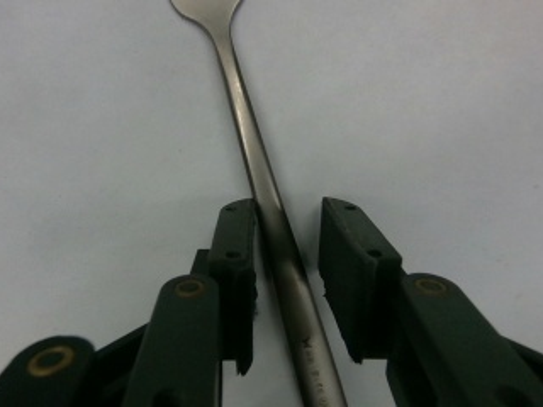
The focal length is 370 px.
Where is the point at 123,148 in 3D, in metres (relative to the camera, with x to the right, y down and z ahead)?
(-0.043, -0.016, 0.105)

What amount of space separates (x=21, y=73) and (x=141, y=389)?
9.8 centimetres

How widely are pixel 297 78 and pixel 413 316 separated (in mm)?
73

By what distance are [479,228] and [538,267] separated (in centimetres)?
2.3

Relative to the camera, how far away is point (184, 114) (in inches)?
4.15

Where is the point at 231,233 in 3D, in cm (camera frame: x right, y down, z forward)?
(-0.9, 0.6, 8.0)

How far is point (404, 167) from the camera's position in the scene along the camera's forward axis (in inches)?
4.37

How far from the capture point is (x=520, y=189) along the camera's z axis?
0.11 metres

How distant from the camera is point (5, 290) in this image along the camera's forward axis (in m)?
0.11

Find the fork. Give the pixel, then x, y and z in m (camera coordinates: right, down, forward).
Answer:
(246,111), at (-0.007, -0.027, 0.106)

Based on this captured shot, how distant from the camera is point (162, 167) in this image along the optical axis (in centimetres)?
10.6

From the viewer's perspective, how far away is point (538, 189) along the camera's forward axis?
0.376 ft

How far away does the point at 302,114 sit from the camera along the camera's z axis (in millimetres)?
107

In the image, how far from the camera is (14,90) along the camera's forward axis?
101 mm
